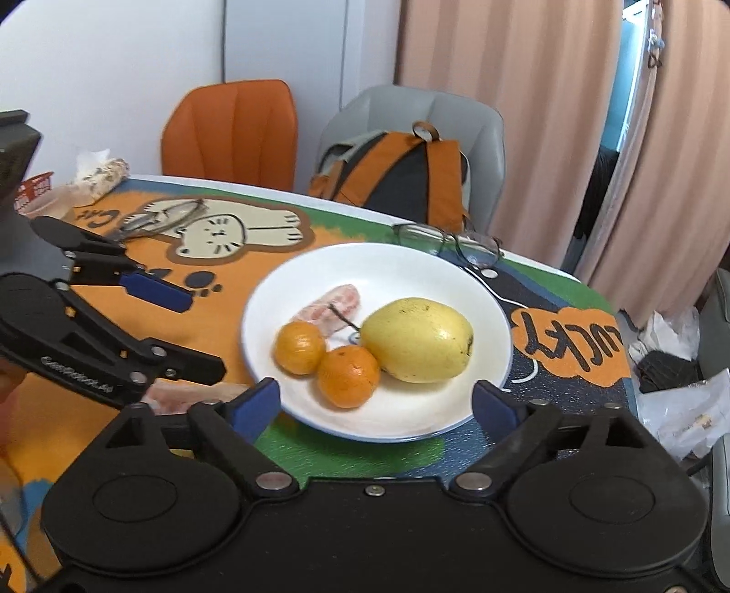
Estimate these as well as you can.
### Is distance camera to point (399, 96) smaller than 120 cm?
yes

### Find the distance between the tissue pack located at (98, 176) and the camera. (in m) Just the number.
0.454

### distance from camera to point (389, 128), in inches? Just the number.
28.6

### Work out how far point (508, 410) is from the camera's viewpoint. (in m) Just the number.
0.094

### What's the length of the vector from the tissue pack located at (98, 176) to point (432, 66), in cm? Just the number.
122.8

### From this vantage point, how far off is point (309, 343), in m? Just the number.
0.222

